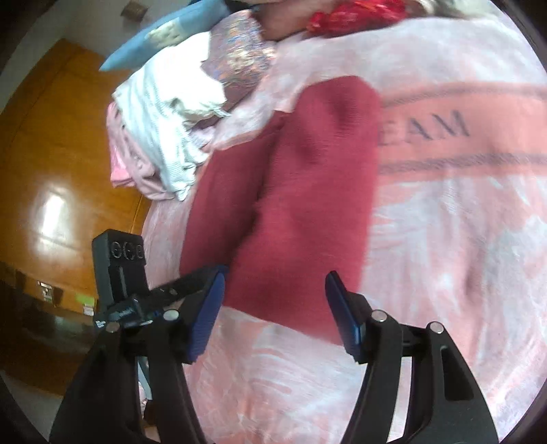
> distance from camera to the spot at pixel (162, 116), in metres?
0.401 meters
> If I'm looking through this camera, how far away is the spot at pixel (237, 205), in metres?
0.342 meters
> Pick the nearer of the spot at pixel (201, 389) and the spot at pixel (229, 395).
the spot at pixel (229, 395)
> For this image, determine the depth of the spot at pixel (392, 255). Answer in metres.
0.174 meters
